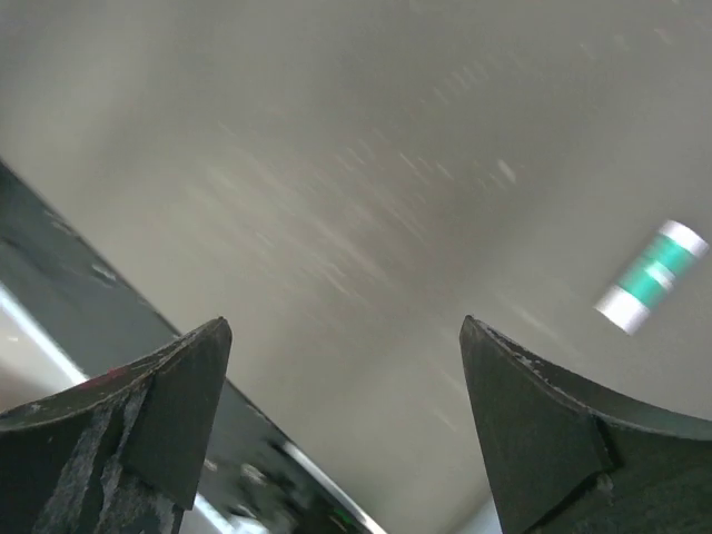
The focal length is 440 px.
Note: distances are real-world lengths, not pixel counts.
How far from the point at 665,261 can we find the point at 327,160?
0.282m

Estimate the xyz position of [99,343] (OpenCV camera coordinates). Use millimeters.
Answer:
(-277, 78, 467)

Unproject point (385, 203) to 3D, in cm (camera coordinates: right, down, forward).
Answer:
(2.6, -5.9, 38.0)

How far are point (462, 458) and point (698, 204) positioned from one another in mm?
271

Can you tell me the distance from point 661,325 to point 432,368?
0.178 meters

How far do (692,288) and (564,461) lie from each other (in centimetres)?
32.2

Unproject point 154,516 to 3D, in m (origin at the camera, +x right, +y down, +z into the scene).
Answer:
(-0.043, 0.053, 0.093)

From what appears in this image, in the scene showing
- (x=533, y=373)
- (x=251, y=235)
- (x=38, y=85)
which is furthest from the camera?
(x=38, y=85)

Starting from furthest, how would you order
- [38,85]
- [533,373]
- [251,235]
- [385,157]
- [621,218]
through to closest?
[38,85] > [251,235] > [385,157] > [621,218] > [533,373]

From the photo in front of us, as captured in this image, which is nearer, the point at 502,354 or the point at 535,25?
the point at 502,354

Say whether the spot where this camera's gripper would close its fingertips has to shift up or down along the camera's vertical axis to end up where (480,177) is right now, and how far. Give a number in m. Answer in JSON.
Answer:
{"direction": "up", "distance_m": 0.097}

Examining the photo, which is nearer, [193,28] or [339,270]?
[339,270]

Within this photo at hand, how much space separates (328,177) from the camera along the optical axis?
393 millimetres

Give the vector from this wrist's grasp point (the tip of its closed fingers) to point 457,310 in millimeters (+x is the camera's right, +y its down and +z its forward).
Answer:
(89, 14, 219)

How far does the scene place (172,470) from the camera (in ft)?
0.335

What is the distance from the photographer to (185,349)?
11.1 cm

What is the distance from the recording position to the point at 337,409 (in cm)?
40.2

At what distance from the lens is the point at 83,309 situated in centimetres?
47.1

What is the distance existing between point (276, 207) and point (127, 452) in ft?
1.119

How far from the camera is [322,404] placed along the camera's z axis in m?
0.405

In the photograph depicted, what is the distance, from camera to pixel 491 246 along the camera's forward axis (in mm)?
358

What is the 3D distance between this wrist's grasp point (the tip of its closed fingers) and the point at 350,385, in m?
0.262

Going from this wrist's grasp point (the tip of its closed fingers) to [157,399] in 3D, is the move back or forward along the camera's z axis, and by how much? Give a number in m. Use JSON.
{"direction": "back", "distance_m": 0.056}

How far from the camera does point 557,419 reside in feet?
0.267

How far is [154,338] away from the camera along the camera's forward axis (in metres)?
0.449

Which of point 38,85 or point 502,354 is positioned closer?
point 502,354

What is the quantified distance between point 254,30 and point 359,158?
0.532ft
